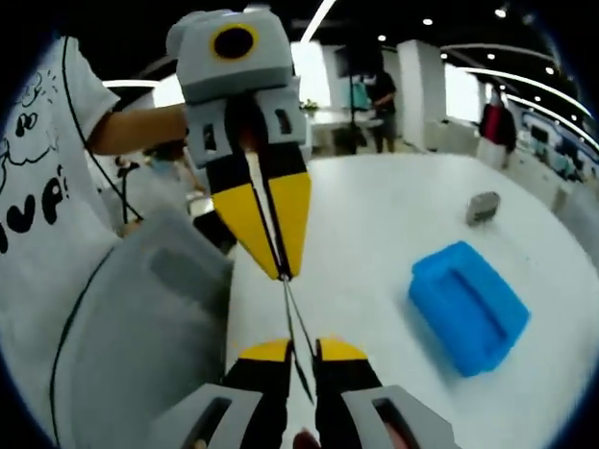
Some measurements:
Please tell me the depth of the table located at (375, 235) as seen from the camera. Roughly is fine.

Approximately 36 cm.

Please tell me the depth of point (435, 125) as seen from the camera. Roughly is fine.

Approximately 293 cm.

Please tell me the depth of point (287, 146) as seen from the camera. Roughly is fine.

Approximately 10 cm.

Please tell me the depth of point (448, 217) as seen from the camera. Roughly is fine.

Approximately 37 cm.

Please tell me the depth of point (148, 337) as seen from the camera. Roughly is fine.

Approximately 17 cm.

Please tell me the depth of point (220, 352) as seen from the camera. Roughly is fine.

Approximately 23 cm.

